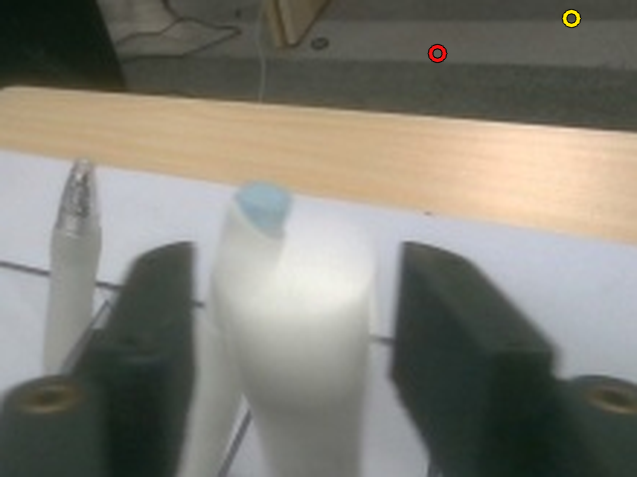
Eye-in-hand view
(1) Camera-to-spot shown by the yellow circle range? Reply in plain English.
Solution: In camera coordinates, the spot shown by the yellow circle has a depth of 1.67 m.
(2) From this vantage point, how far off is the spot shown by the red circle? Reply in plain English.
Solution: The z-distance from the camera to the spot shown by the red circle is 1.65 m.
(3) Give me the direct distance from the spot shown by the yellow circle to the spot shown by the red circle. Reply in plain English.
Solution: The distance from the spot shown by the yellow circle to the spot shown by the red circle is 0.34 m.
